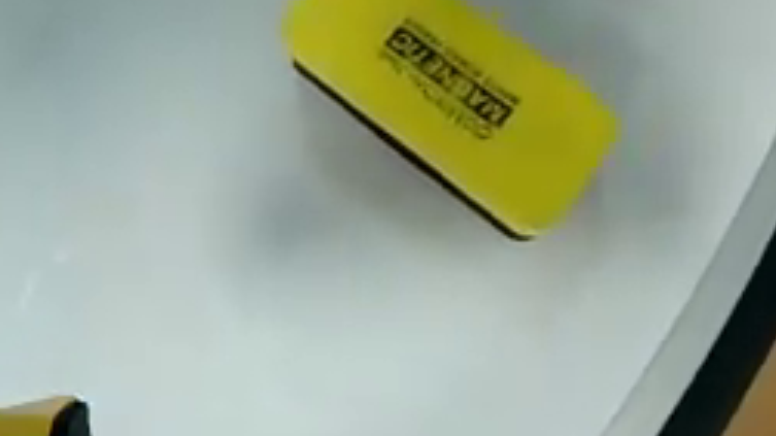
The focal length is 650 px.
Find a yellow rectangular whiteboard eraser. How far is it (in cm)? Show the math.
Position in the image: (418, 63)
Endpoints: (399, 146), (493, 24)
Apparent span = √((493 - 399)² + (146 - 24)²) = 154 px
Real span ≈ 5.1 cm
Distance = focal length × real span / apparent span = 650 × 5.1 / 154 = 21.5 cm
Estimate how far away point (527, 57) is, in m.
0.210
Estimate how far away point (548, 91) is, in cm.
20.7
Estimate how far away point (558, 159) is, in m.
0.201
